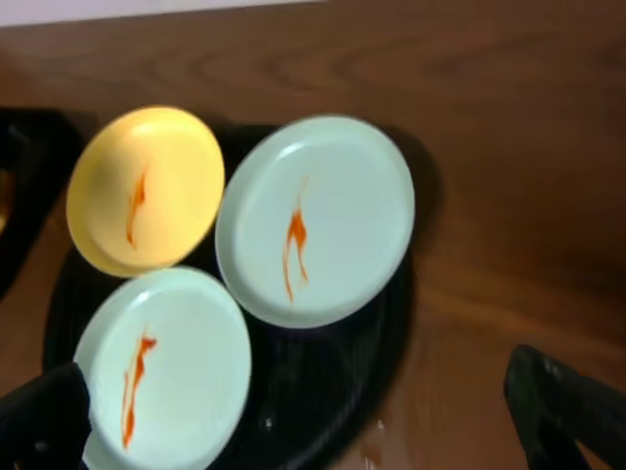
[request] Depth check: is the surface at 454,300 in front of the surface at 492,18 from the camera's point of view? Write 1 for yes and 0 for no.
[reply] 1
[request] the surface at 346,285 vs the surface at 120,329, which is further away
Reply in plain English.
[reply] The surface at 120,329 is further away.
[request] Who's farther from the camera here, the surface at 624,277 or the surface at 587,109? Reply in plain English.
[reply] It would be the surface at 587,109.
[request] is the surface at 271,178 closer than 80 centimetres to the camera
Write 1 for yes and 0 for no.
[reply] 1
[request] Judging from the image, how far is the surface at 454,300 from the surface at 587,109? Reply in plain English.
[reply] Best guess: 19.2 centimetres.
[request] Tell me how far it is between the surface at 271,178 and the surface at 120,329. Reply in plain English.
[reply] My estimate is 20.8 centimetres.
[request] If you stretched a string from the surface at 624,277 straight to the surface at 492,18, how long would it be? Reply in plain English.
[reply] Best guess: 26.8 centimetres.
